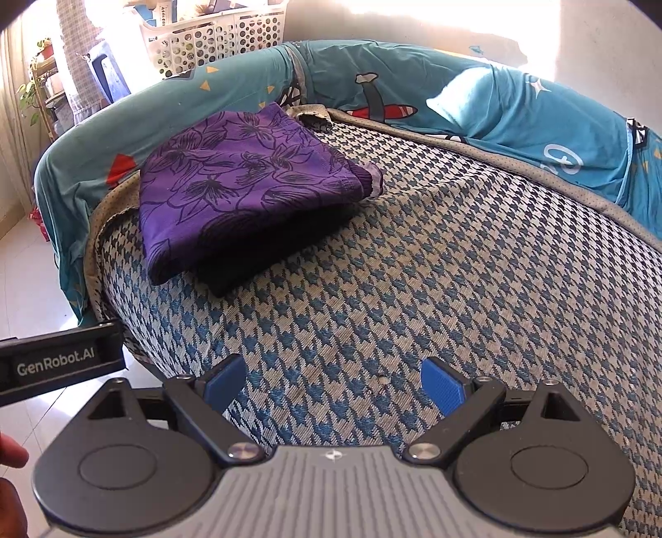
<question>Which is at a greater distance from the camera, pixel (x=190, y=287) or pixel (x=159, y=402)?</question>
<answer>Between pixel (x=190, y=287) and pixel (x=159, y=402), the object deeper in the scene is pixel (x=190, y=287).</answer>
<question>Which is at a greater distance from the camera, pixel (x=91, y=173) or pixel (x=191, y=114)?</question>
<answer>Between pixel (x=91, y=173) and pixel (x=191, y=114), the object deeper in the scene is pixel (x=191, y=114).</answer>
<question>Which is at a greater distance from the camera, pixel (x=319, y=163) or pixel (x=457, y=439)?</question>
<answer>Between pixel (x=319, y=163) and pixel (x=457, y=439), the object deeper in the scene is pixel (x=319, y=163).</answer>
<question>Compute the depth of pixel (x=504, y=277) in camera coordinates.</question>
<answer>The distance between the lens and pixel (x=504, y=277) is 11.9 in.</answer>
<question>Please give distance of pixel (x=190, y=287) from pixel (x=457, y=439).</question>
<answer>The real-world distance between pixel (x=190, y=287) and pixel (x=457, y=439) is approximately 11.9 in.</answer>
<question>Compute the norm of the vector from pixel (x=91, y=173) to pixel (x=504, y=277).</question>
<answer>Taking depth into account, pixel (x=91, y=173) and pixel (x=504, y=277) are 22.0 in apart.</answer>
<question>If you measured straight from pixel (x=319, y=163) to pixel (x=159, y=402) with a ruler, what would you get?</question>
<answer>Between pixel (x=319, y=163) and pixel (x=159, y=402), the distance is 12.2 in.</answer>
